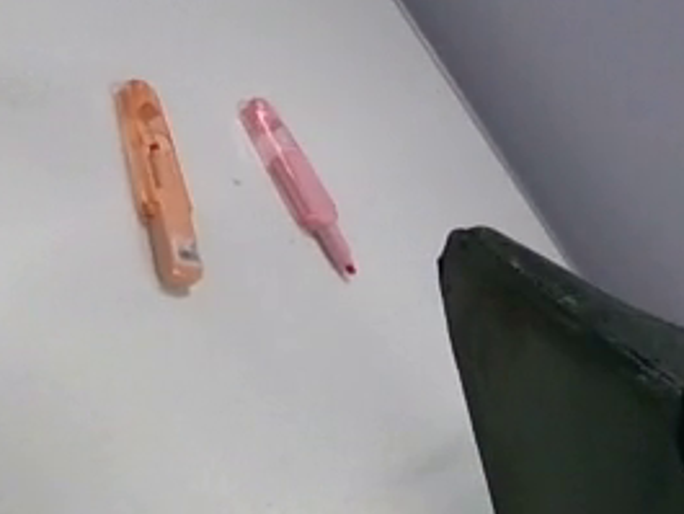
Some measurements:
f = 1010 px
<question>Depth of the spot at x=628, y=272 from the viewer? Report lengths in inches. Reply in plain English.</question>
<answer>The spot at x=628, y=272 sits 33.2 inches from the camera.</answer>
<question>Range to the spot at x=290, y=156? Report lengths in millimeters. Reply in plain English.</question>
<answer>Along the camera's viewing axis, the spot at x=290, y=156 is 587 millimeters out.</answer>
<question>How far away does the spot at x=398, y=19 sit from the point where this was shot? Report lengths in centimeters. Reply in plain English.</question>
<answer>Relative to the camera, the spot at x=398, y=19 sits at a depth of 80.3 centimeters.</answer>
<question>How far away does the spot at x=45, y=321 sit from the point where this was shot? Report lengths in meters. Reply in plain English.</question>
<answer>Looking through the camera, the spot at x=45, y=321 is about 0.416 meters away.</answer>
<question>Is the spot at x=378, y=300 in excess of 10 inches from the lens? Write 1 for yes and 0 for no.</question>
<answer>1</answer>
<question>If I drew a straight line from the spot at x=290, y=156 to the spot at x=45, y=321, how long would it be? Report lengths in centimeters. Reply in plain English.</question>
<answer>Between the spot at x=290, y=156 and the spot at x=45, y=321, the distance is 21.3 centimeters.</answer>
